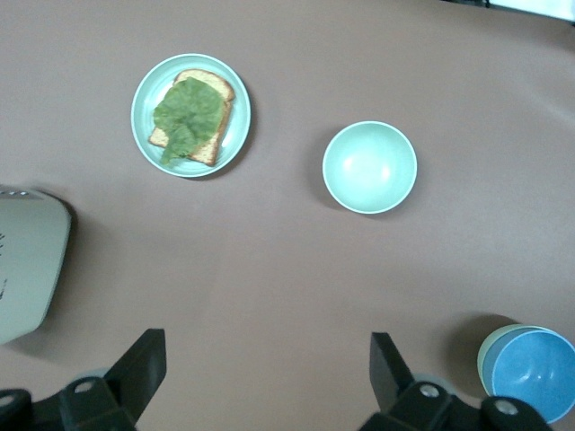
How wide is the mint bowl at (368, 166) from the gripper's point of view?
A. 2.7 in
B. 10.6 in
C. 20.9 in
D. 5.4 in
D. 5.4 in

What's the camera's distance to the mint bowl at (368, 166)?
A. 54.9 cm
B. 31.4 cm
A. 54.9 cm

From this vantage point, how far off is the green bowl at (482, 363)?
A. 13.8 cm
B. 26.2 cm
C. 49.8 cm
C. 49.8 cm

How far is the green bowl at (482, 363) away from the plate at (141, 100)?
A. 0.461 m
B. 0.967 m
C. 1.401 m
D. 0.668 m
D. 0.668 m

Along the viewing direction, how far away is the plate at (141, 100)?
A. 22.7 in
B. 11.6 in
A. 22.7 in

